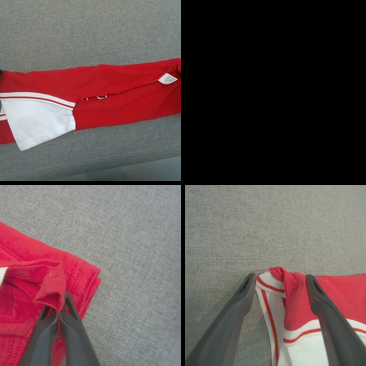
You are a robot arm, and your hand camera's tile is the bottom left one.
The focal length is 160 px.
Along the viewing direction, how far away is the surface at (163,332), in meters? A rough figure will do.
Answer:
The surface at (163,332) sits about 0.12m away.
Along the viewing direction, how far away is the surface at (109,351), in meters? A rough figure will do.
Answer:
The surface at (109,351) sits about 0.11m away.
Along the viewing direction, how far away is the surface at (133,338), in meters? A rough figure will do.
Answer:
The surface at (133,338) sits about 0.12m away.
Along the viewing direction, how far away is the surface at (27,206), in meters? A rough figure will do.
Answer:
The surface at (27,206) sits about 0.13m away.
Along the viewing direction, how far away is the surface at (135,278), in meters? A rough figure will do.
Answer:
The surface at (135,278) sits about 0.13m away.
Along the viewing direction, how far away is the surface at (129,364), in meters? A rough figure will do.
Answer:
The surface at (129,364) sits about 0.11m away.
